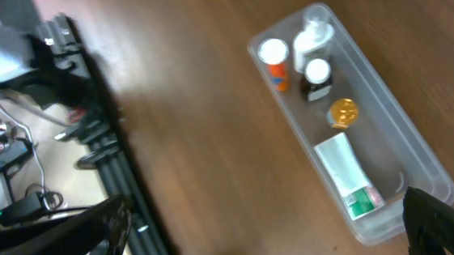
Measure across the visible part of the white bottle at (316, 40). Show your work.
Actual size ≈ 5.3 cm
Edge pixels: (295, 36), (331, 43)
Size in the image = √((331 − 295)² + (43 − 36)²) = 37 px
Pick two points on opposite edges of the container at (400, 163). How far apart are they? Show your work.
Actual size ≈ 16.1 cm
Edge pixels: (305, 149), (393, 96)
Size in the image = √((393 − 305)² + (149 − 96)²) = 103 px
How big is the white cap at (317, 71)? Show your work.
Actual size ≈ 3.3 cm
Edge pixels: (305, 71), (330, 71)
Size in the image = 330 − 305 = 25 px
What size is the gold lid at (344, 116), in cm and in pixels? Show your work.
Actual size ≈ 4.6 cm
Edge pixels: (344, 99), (344, 128)
Size in the image = 128 − 99 = 29 px
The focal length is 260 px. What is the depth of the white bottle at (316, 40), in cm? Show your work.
Distance from the camera = focal length × actual size ÷ size in the image = 260 × 5.3 ÷ 37 = 37.2 cm
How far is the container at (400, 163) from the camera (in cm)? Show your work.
Distance from the camera = focal length × actual size ÷ size in the image = 260 × 16.1 ÷ 103 = 40.6 cm
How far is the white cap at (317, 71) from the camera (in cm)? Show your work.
Distance from the camera = focal length × actual size ÷ size in the image = 260 × 3.3 ÷ 25 = 34.3 cm
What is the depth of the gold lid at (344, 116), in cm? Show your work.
Distance from the camera = focal length × actual size ÷ size in the image = 260 × 4.6 ÷ 29 = 41.2 cm
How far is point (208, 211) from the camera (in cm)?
44.6
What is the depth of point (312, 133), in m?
0.45
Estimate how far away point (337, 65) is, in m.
0.46
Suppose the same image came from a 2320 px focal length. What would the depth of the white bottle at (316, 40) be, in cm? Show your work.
Distance from the camera = focal length × actual size ÷ size in the image = 2320 × 5.3 ÷ 37 = 332.3 cm
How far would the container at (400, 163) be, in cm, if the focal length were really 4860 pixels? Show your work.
Distance from the camera = focal length × actual size ÷ size in the image = 4860 × 16.1 ÷ 103 = 759.7 cm
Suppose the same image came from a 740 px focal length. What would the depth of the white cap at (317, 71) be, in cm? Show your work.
Distance from the camera = focal length × actual size ÷ size in the image = 740 × 3.3 ÷ 25 = 97.7 cm
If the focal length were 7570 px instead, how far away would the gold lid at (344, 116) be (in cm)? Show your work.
Distance from the camera = focal length × actual size ÷ size in the image = 7570 × 4.6 ÷ 29 = 1200.8 cm
